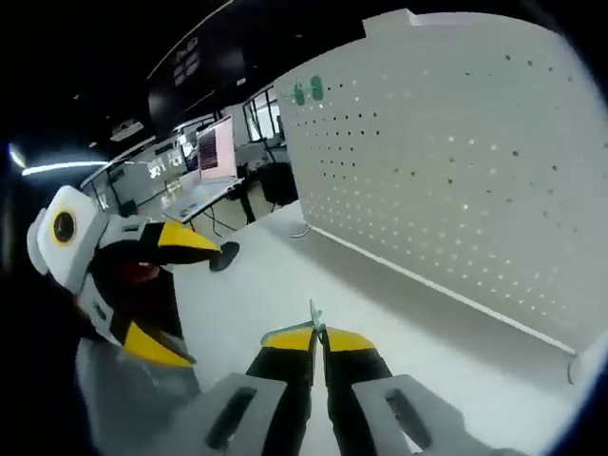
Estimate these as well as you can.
Is the surface at (273, 216) nearer than 0.87 m to the camera or not? Return a boolean.
True
Depth reading at the white pegboard mounting plate at pixel (456, 161)? Measure in m. Roughly is fine.
0.17 m.
Camera distance of the surface at (366, 156)? Measure in m. Roughly is fine.
0.27 m.
Assess if the surface at (269, 313) is at a larger distance from the camera than the surface at (146, 234). Return a boolean.
True
